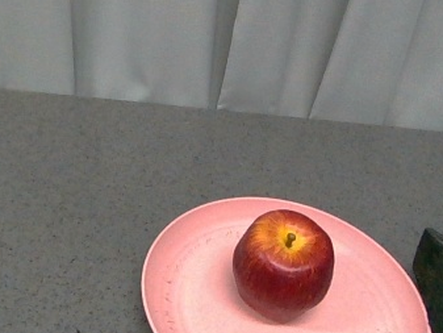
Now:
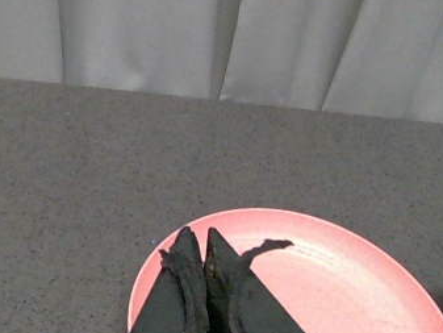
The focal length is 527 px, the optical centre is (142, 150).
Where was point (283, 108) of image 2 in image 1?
[274, 116]
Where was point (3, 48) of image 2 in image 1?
[20, 62]
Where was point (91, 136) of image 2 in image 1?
[102, 140]
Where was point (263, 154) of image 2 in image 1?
[257, 155]
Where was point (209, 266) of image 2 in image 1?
on the gripper
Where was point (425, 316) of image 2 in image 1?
[397, 284]
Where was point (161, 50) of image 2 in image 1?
[163, 64]
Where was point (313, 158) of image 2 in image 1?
[302, 158]
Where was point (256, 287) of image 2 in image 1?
on the gripper
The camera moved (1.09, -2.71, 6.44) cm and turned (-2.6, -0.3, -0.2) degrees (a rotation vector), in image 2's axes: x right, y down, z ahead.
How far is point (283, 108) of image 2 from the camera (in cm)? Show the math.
In image 1: (274, 116)
Lens distortion: small
With the camera's turn undone = (274, 116) rotated by (2.6, 0.3, 0.2) degrees = (278, 92)
Shift in y = 92 - 108 = -16 px
Pixels from centre = 92 - 150 = -58 px
Depth = (focal length · move down - pixels from centre · move ahead) / shift = (527 · (-2.71) - (-58) · 6.44) / (-16) = (-1428.17 - (-373.52)) / (-16) = -1054.65 / (-16) = 65.9 cm
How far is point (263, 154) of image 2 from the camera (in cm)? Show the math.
In image 1: (257, 155)
Lens distortion: small
With the camera's turn undone = (257, 155) rotated by (2.6, 0.3, 0.2) degrees = (260, 131)
Shift in y = 131 - 154 = -23 px
Pixels from centre = 131 - 150 = -19 px
Depth = (focal length · move down - pixels from centre · move ahead) / shift = (527 · (-2.71) - (-19) · 6.44) / (-23) = (-1428.17 - (-122.36)) / (-23) = -1305.81 / (-23) = 56.8 cm
